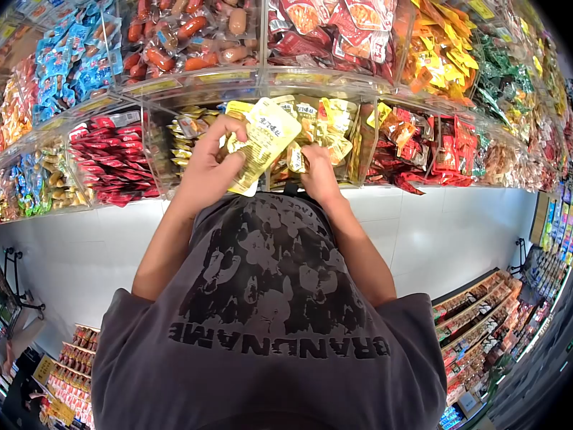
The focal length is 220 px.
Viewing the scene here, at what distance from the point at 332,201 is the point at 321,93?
0.256 meters

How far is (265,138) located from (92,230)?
1834 millimetres

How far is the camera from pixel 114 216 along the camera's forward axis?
4.176 ft

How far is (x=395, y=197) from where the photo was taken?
5.535 feet

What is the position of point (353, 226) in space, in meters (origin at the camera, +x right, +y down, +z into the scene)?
(0.130, 0.021, 0.410)

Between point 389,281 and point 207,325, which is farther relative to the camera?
point 389,281

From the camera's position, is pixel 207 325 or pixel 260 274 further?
pixel 260 274

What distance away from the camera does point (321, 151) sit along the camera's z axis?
1.494ft

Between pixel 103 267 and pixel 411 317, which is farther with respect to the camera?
pixel 103 267

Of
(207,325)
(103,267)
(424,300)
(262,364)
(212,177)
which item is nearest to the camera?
(262,364)

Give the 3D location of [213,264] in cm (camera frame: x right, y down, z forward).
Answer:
(-9.1, 6.3, 26.2)

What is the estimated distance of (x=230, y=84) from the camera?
0.353 m

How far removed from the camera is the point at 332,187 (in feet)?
1.440

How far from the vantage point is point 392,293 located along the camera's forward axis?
36.5 cm

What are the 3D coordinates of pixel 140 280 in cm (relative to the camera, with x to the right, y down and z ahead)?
(-23.0, 10.4, 28.0)

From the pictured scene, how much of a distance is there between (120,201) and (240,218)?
35.2 centimetres

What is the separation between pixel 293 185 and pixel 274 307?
1.037 ft

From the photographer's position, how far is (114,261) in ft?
4.583

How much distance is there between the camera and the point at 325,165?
0.430 meters

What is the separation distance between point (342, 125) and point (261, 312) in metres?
0.455

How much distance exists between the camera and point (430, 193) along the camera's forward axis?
1756mm

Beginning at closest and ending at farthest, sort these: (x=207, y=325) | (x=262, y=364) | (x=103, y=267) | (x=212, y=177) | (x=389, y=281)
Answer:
(x=262, y=364), (x=207, y=325), (x=212, y=177), (x=389, y=281), (x=103, y=267)

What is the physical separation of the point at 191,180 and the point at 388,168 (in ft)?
1.687
